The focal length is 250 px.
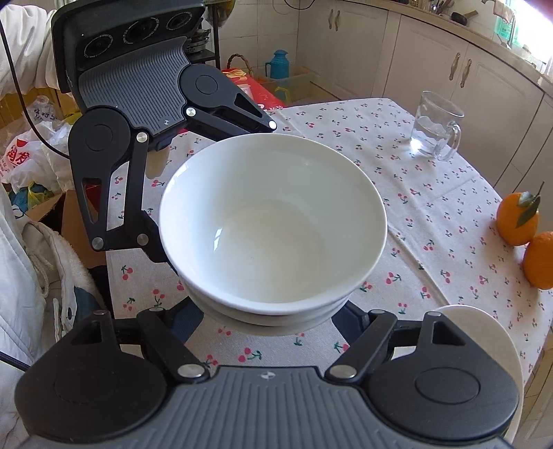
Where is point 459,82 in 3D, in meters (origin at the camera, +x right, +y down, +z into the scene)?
(0.808, -0.652, 0.708)

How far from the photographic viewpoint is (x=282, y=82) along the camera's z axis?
144.6cm

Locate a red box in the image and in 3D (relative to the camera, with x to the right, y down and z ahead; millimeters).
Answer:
[256, 86], at (-27, -359, 540)

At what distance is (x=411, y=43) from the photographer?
0.80 metres

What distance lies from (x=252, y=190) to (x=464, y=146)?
117.8 centimetres

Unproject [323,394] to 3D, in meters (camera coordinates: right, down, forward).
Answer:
(0.012, 0.034, 0.048)

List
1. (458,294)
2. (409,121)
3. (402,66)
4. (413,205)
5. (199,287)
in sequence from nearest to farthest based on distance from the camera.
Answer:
(199,287), (458,294), (413,205), (409,121), (402,66)

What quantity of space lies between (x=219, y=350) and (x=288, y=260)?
0.365 ft

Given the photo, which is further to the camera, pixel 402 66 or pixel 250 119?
pixel 402 66

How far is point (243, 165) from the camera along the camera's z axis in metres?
0.14

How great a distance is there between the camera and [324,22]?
3.857ft

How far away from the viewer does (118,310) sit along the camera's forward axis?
0.20m

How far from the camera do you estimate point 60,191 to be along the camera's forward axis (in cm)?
62.6

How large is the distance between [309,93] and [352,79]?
1.324 feet

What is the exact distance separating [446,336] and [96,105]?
209 millimetres

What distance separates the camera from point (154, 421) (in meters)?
0.04

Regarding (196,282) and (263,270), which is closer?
(196,282)

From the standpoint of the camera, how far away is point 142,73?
130 millimetres
